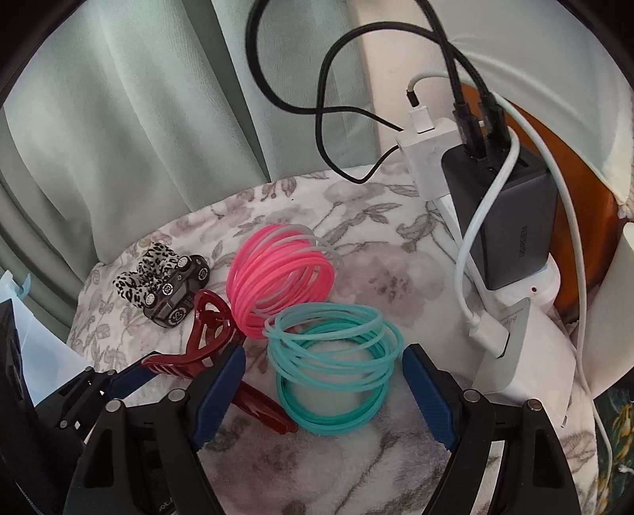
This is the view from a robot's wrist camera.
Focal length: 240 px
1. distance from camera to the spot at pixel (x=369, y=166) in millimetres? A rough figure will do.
roughly 257 millimetres
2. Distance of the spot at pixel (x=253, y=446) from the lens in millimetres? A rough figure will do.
roughly 110 millimetres
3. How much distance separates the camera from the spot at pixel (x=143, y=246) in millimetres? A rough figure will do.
roughly 304 millimetres
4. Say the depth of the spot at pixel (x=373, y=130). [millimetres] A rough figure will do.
roughly 235 millimetres
